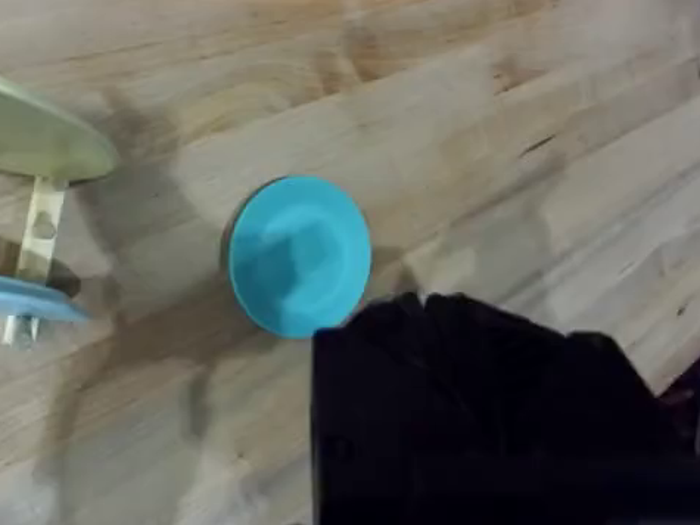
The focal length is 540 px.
Quick one: the point at <224, 149> or the point at <596, 314>, which is farther out from the camera? Reply in plain English.
The farther one is the point at <596, 314>.
Quick one: the point at <81, 72> or the point at <395, 466>, which is farther out from the camera? Reply in plain English.
The farther one is the point at <81, 72>.
depth of the point at <267, 59>
I need it in centimetres. Reply in plain English.
It's about 36.3 cm away.
How far is it from the point at <224, 149> over to the point at <395, 466>? I need it in centimetres. Reply in plain English.
The distance is about 27.3 cm.
